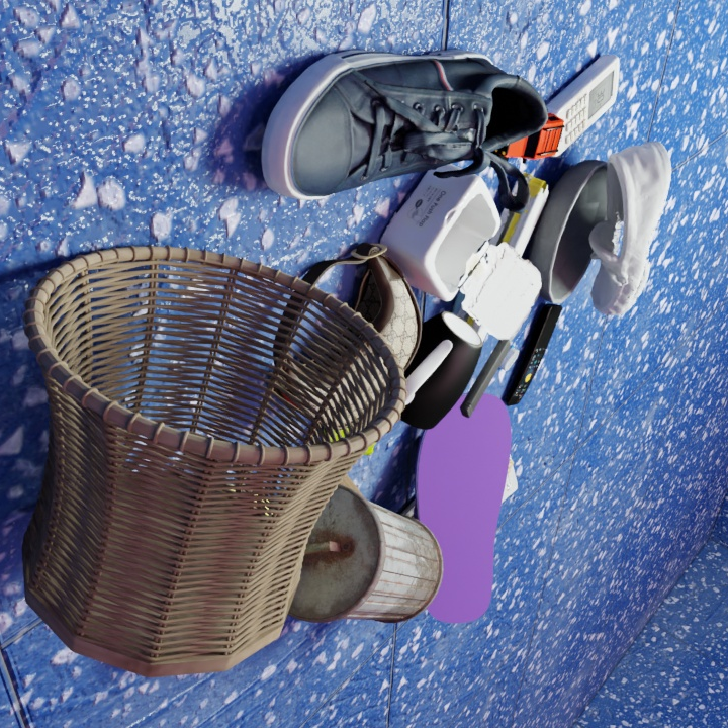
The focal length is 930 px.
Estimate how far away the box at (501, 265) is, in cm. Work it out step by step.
Opposite edges: (547, 185), (475, 329)
True size across the line of sight ≈ 17.7 cm
Apparent size = sqrt((547 - 475)^2 + (329 - 185)^2) = 161 px
Depth = focal length * true size / apparent size = 930 * 17.7 / 161 = 102.2 cm
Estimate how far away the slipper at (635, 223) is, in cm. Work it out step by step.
Opposite edges: (647, 142), (606, 315)
True size across the line of sight ≈ 21.4 cm
Apparent size = sqrt((647 - 606)^2 + (315 - 142)^2) = 178 px
Depth = focal length * true size / apparent size = 930 * 21.4 / 178 = 111.8 cm
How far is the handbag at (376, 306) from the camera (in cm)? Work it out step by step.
Opposite edges: (316, 262), (416, 351)
True size across the line of sight ≈ 11.9 cm
Apparent size = sqrt((416 - 316)^2 + (351 - 262)^2) = 134 px
Depth = focal length * true size / apparent size = 930 * 11.9 / 134 = 82.6 cm
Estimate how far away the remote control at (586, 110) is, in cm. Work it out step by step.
Opposite edges: (617, 57), (553, 155)
True size across the line of sight ≈ 13.0 cm
Apparent size = sqrt((617 - 553)^2 + (155 - 57)^2) = 117 px
Depth = focal length * true size / apparent size = 930 * 13.0 / 117 = 103.3 cm
